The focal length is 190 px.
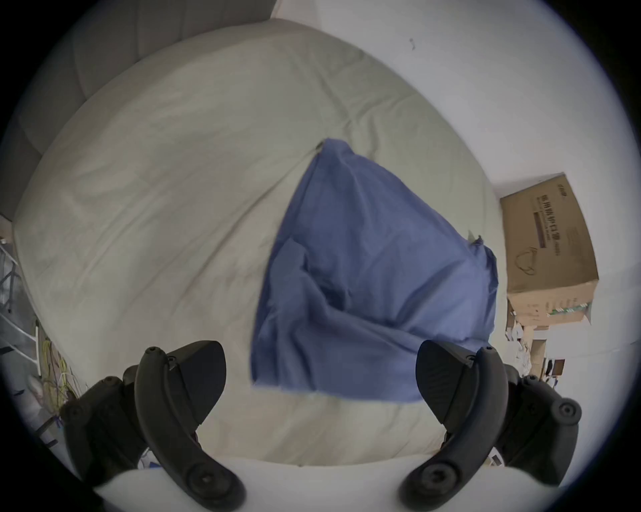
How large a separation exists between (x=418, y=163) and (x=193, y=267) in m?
0.44

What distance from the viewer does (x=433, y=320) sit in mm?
275

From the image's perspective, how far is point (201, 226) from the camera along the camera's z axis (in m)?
0.17

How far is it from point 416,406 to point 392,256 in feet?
0.92

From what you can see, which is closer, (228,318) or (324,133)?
(228,318)

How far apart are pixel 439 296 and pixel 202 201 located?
1.230 ft

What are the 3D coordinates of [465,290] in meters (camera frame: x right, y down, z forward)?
(0.319, 0.074, 0.336)

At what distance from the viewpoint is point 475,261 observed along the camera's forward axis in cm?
36.7

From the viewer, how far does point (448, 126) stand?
1.810ft

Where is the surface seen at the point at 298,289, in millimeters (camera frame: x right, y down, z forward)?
(-23, 35, 197)

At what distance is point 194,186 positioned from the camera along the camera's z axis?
171mm

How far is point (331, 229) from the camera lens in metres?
0.23

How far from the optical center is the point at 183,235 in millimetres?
161

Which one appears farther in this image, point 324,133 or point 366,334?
point 324,133

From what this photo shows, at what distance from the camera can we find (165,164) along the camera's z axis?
0.16 m

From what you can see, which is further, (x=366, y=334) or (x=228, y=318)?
(x=366, y=334)

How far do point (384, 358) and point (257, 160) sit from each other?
299 mm

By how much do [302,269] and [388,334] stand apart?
0.463 ft

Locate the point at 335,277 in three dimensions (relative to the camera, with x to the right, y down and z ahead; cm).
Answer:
(1.7, 2.3, 21.5)

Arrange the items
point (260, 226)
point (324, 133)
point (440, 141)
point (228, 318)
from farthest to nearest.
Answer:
point (440, 141)
point (324, 133)
point (260, 226)
point (228, 318)

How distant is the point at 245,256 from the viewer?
184 millimetres

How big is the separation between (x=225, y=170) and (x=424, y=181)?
368mm

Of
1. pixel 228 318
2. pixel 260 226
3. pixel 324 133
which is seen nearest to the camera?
pixel 228 318
